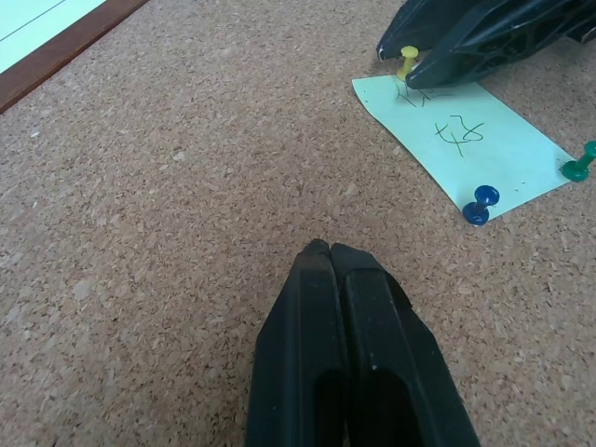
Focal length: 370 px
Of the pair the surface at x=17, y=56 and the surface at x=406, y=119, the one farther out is the surface at x=17, y=56.
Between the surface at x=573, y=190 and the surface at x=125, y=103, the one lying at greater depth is the surface at x=125, y=103.
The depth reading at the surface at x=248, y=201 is 12.0 cm.
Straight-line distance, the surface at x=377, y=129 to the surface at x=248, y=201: 5.7 cm.
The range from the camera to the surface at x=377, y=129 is 13.9 cm.
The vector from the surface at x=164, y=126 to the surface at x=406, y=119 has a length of 9.3 cm.
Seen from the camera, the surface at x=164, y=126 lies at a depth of 14.1 cm.
